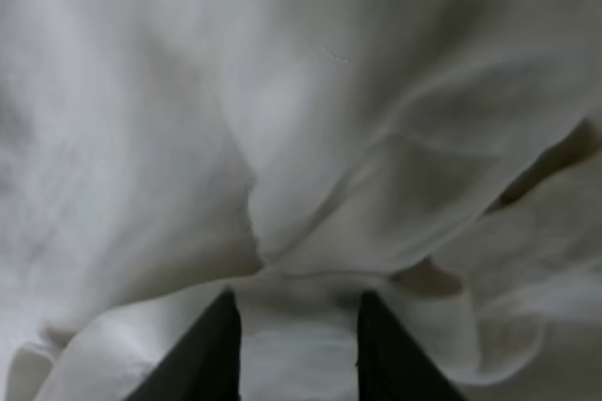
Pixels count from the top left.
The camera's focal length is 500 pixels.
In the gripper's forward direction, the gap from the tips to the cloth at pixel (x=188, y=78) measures 0.01 meters.
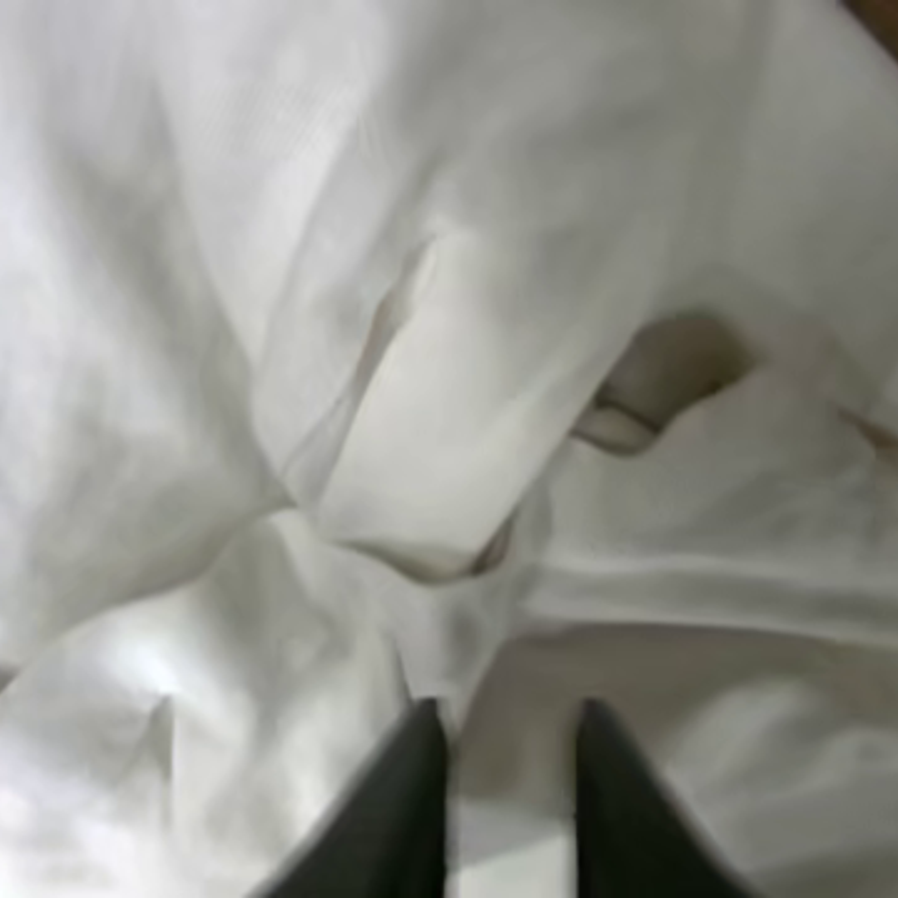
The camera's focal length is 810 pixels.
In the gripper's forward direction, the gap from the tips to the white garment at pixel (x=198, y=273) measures 0.03 meters.
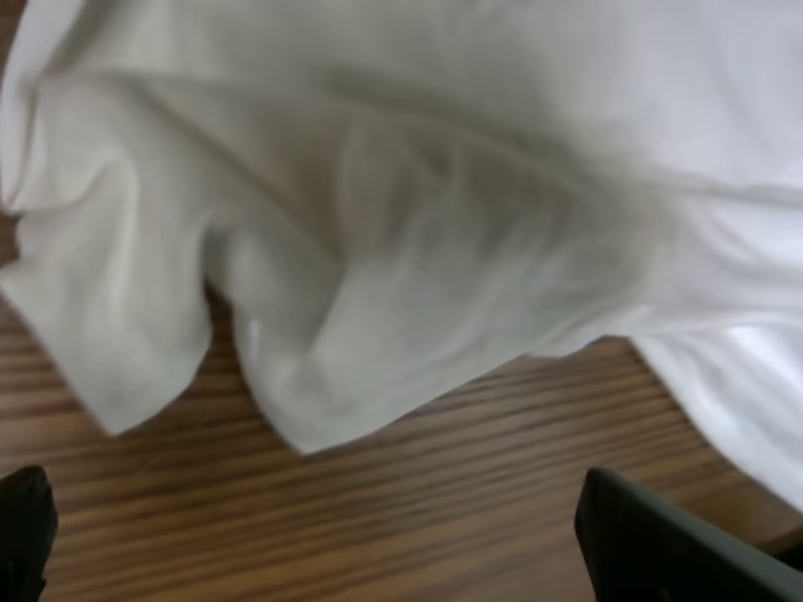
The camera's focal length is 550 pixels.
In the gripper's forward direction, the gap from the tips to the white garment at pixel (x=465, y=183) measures 0.05 meters.
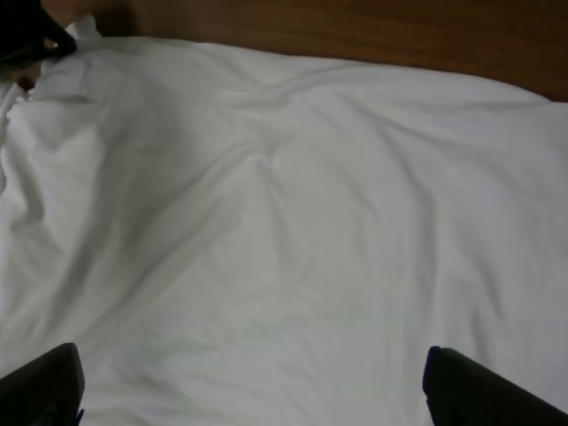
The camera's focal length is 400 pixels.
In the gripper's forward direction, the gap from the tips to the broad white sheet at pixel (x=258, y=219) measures 0.26 meters.
